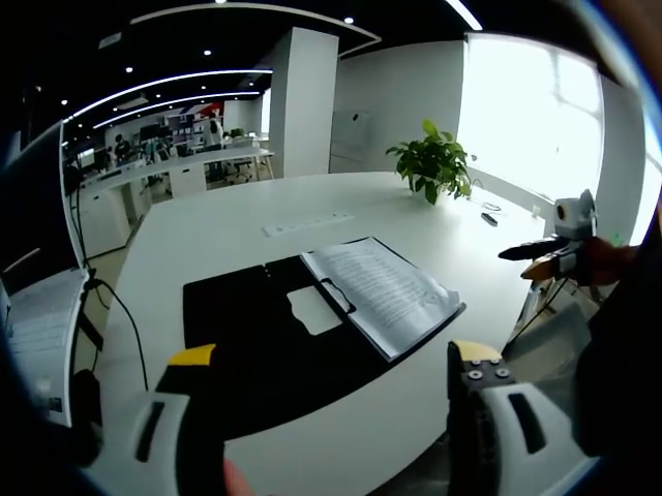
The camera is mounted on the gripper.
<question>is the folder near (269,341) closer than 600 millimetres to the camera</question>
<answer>yes</answer>
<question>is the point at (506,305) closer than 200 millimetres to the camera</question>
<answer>no</answer>
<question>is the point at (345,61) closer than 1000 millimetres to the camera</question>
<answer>no</answer>
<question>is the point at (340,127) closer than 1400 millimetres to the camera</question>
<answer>no</answer>
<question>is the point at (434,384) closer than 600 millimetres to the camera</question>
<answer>yes</answer>
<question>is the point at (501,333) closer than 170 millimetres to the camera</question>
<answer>no</answer>
